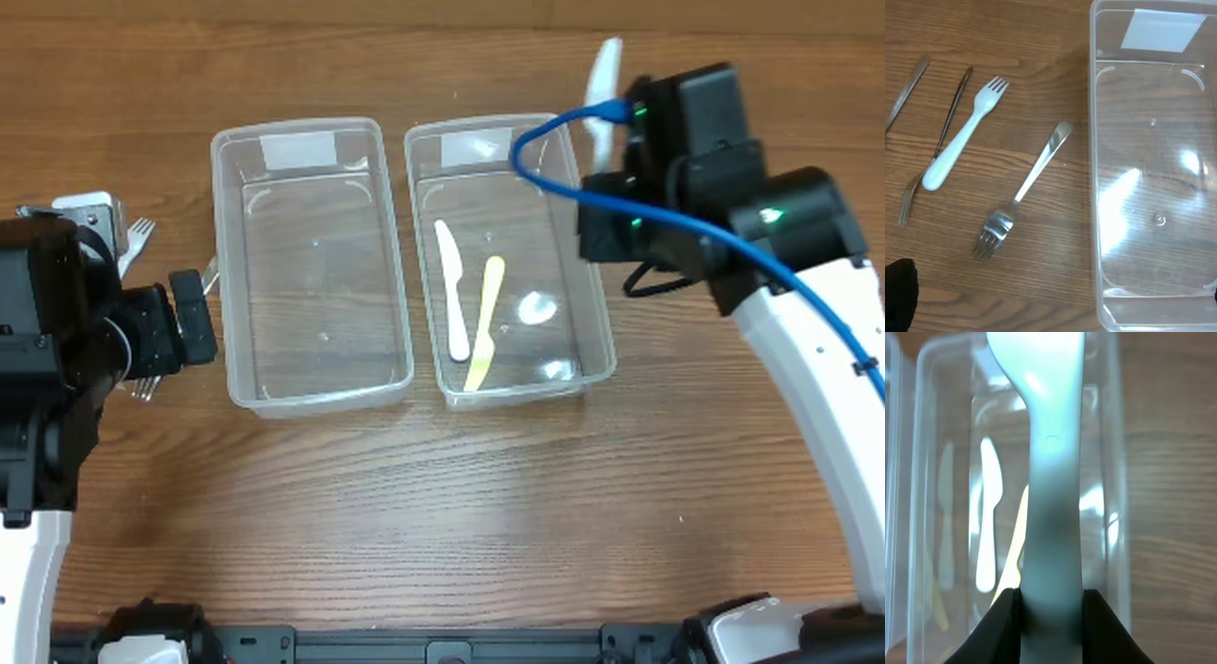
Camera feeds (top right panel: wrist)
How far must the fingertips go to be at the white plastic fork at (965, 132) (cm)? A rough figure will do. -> The gap between the jaw tips and the white plastic fork at (965, 132) is about 30 centimeters.
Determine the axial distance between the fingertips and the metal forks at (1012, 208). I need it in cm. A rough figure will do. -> Measured along the approach axis, the fingertips are short of the metal forks at (1012, 208) by 22 centimeters.
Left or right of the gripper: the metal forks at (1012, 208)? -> Compared with the jaws, the metal forks at (1012, 208) is off to the left.
